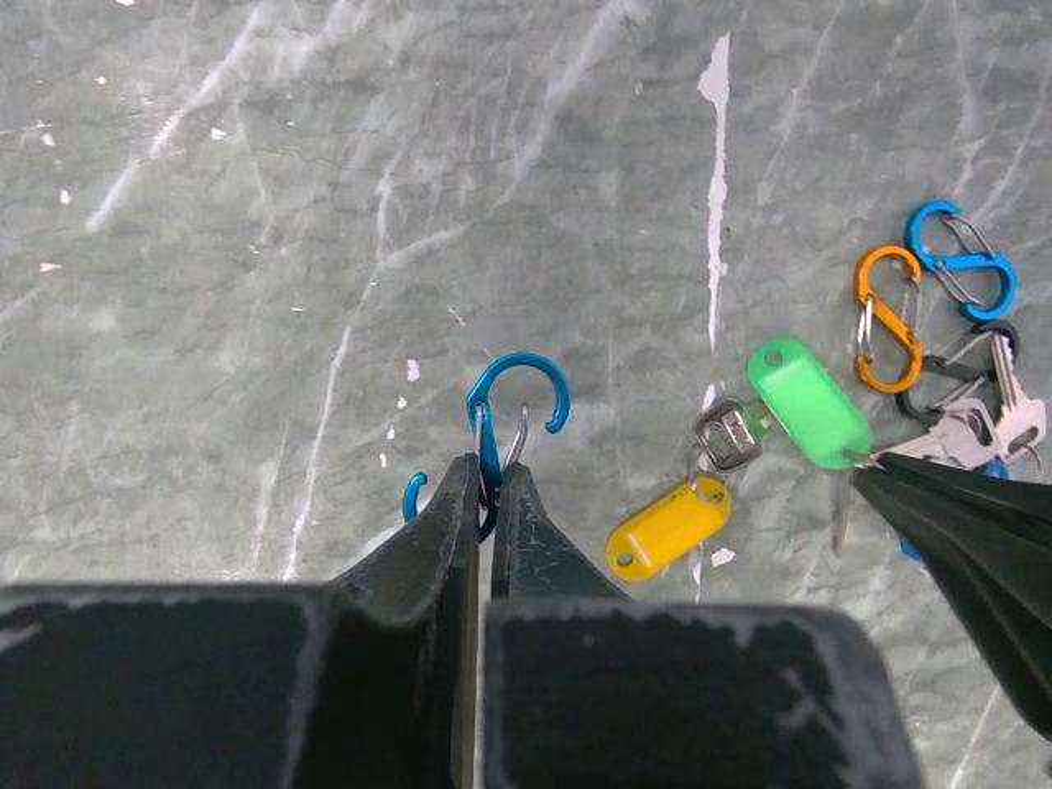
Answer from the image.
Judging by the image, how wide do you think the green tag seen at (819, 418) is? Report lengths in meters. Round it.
~0.02 meters.
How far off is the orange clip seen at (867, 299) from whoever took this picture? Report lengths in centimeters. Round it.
~22 centimeters.
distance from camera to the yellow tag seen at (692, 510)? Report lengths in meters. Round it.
~0.22 meters.
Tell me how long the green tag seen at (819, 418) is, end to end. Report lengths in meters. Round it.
~0.05 meters.
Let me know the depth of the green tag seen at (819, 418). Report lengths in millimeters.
~208 millimeters.
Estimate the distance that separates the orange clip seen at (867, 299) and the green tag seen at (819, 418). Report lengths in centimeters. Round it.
~5 centimeters.
